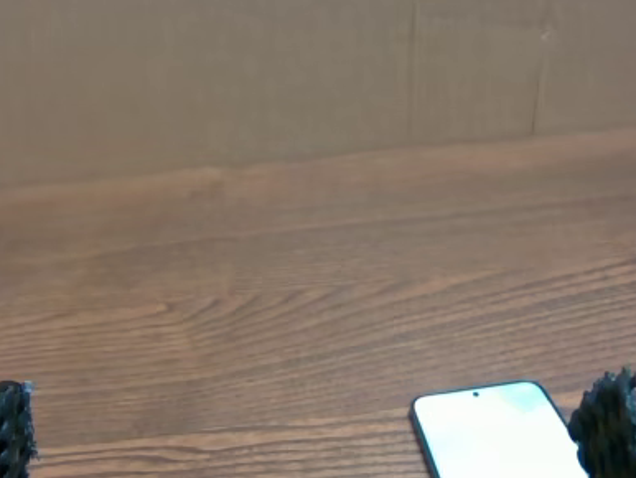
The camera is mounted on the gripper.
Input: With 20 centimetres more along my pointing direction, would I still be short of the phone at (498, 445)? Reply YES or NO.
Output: NO
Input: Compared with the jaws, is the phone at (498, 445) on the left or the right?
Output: right
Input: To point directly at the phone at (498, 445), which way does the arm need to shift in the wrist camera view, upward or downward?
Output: down
